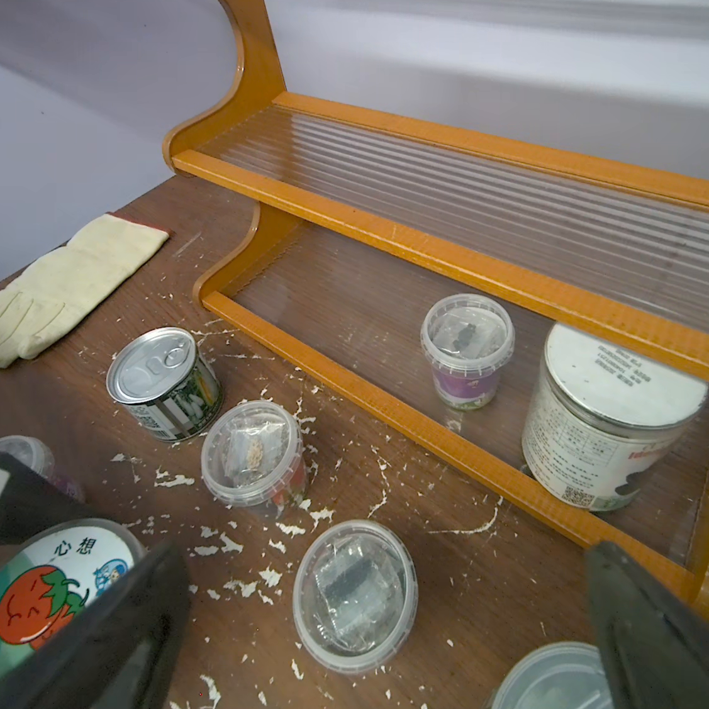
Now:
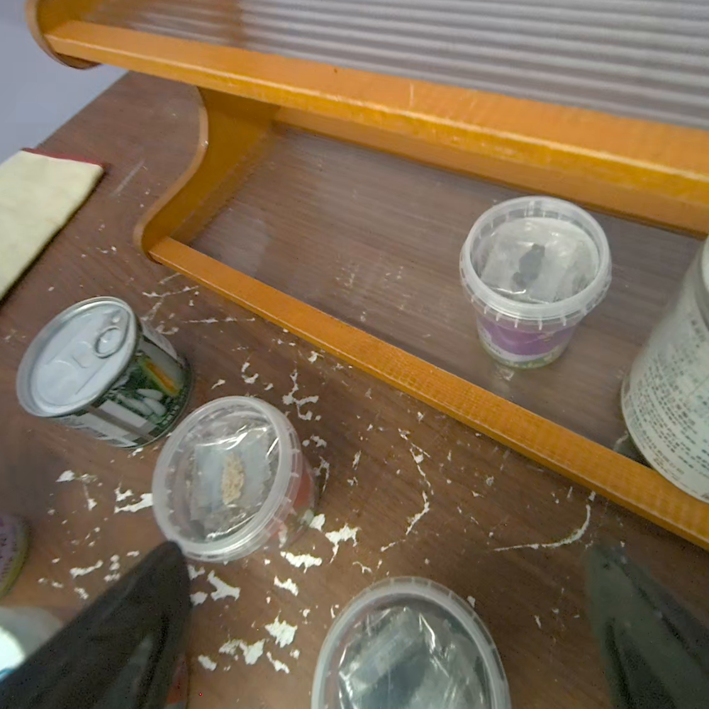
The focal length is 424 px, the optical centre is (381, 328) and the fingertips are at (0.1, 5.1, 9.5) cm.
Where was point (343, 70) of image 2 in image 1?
[356, 211]
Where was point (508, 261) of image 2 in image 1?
[452, 332]
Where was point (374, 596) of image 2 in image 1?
[340, 527]
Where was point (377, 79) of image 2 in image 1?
[377, 219]
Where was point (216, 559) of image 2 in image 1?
[240, 502]
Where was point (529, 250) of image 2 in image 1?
[466, 327]
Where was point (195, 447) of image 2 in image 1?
[231, 432]
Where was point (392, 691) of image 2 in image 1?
[345, 583]
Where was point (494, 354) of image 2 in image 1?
[442, 397]
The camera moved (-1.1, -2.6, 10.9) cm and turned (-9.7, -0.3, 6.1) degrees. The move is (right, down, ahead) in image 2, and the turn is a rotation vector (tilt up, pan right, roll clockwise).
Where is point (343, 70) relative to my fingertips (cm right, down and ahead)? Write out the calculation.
Same point in image 1: (356, 211)
Lens distortion: small
Corrected for the turn = (356, 211) rotated by (9.7, 0.3, -6.1) degrees = (340, 133)
Shift in y = 133 - 70 = 63 px
Pixels from centre = 133 - 328 = -195 px
Depth = (focal length × move down - pixels from centre × move ahead) / shift = (424 × (-2.6) - (-195) × 10.9) / 63 = (-1102.4 - (-2125.5)) / 63 = 1023.1 / 63 = 16.2 cm
Right of the camera ≈ -1.5 cm
Down from the camera ≈ -9.2 cm
From the fingertips = (right, down, depth) - fingertips = (-1.5, -9.2, 16.2) - (0.1, 5.1, 9.5) = (-1.6, -14.3, 6.7) cm
Between the fingers? no
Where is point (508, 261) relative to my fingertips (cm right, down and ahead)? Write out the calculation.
Same point in image 1: (452, 332)
Lens distortion: small
Corrected for the turn = (452, 332) rotated by (9.7, 0.3, -6.1) degrees = (451, 252)
Shift in x = 451 - 508 = -57 px
Pixels from centre = 451 - 381 = 70 px
Depth = (focal length × move right - pixels from centre × move ahead) / shift = (424 × (-1.1) - 70 × 10.9) / (-57) = (-466.4 - 763) / (-57) = -1229.4 / (-57) = 21.6 cm
Right of the camera ≈ 6.5 cm
Down from the camera ≈ -3.2 cm
From the fingertips = (right, down, depth) - fingertips = (6.5, -3.2, 21.6) - (0.1, 5.1, 9.5) = (6.4, -8.3, 12.1) cm
Between the fingers? no
